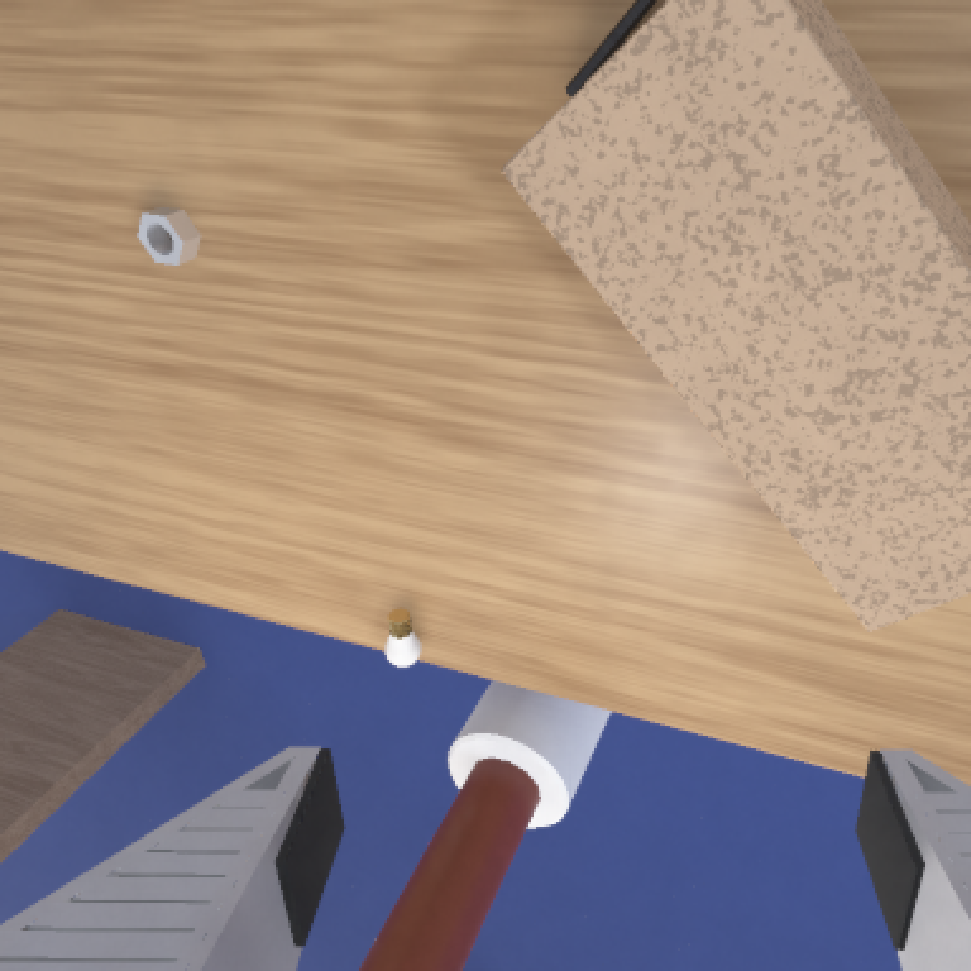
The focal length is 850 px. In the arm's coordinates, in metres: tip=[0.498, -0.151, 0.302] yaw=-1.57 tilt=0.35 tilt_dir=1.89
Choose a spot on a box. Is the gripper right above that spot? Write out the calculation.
Box: at (825, 304)
Going straight down, the gripper lands at: (806, 293)
Error right in the image ≈ 0.007 m
Error up in the image ≈ -0.003 m
Image right, in the arm's axes = (cos(yaw), sin(yaw)) = (cos(-1.57), sin(-1.57)) = (0.001, -1.000)
Image up, in the arm's axes = (-sin(yaw), cos(yaw)) = (1.000, 0.001)
Move = error right × image right + error up × image up = 0.007 × (0.001, -1.000) + (-0.003) × (1.000, 0.001) = (-0.003, -0.007) m
Goal = tip + move = (0.498, -0.151) + (-0.003, -0.007) = (0.495, -0.158) m
Distance to move = √((-0.003)² + (-0.007)²) = 0.008 m
Lined up (within 0.02 m)? 0.008 < 0.02, so yes
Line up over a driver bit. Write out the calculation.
Driver bit: at (610, 44)
Going straight down, the gripper lands at: (806, 293)
Error right in the image ≈ -0.092 m
Error up in the image ≈ 0.069 m
Image right, in the arm's axes = (cos(yaw), sin(yaw)) = (cos(-1.57), sin(-1.57)) = (0.001, -1.000)
Image up, in the arm's axes = (-sin(yaw), cos(yaw)) = (1.000, 0.001)
Move = error right × image right + error up × image up = -0.092 × (0.001, -1.000) + 0.069 × (1.000, 0.001) = (0.069, 0.092) m
Goal = tip + move = (0.498, -0.151) + (0.069, 0.092) = (0.567, -0.059) m
Distance to move = √(0.069² + 0.092²) = 0.115 m
Lined up before moving (within 0.02 m)? 0.115 ≥ 0.02, so no
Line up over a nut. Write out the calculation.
Nut: at (160, 238)
Going straight down, the gripper lands at: (806, 293)
Error right in the image ≈ -0.344 m
Error up in the image ≈ -0.032 m (as if seen from straight overhead; perspective puts the point's pixel above the landing spot)
Image right, in the arm's axes = (cos(yaw), sin(yaw)) = (cos(-1.57), sin(-1.57)) = (0.001, -1.000)
Image up, in the arm's axes = (-sin(yaw), cos(yaw)) = (1.000, 0.001)
Move = error right × image right + error up × image up = -0.344 × (0.001, -1.000) + (-0.032) × (1.000, 0.001) = (-0.032, 0.344) m
Goal = tip + move = (0.498, -0.151) + (-0.032, 0.344) = (0.466, 0.193) m
Distance to move = √((-0.032)² + 0.344²) = 0.345 m
Lined up before moving (within 0.02 m)? 0.345 ≥ 0.02, so no
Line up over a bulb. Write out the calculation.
Bulb: at (400, 641)
Going straight down, the gripper lands at: (806, 293)
Error right in the image ≈ -0.225 m
Error up in the image ≈ -0.272 m
Image right, in the arm's axes = (cos(yaw), sin(yaw)) = (cos(-1.57), sin(-1.57)) = (0.001, -1.000)
Image up, in the arm's axes = (-sin(yaw), cos(yaw)) = (1.000, 0.001)
Move = error right × image right + error up × image up = -0.225 × (0.001, -1.000) + (-0.272) × (1.000, 0.001) = (-0.272, 0.225) m
Goal = tip + move = (0.498, -0.151) + (-0.272, 0.225) = (0.226, 0.074) m
Distance to move = √((-0.272)² + 0.225²) = 0.353 m
Lined up before moving (within 0.02 m)? 0.353 ≥ 0.02, so no
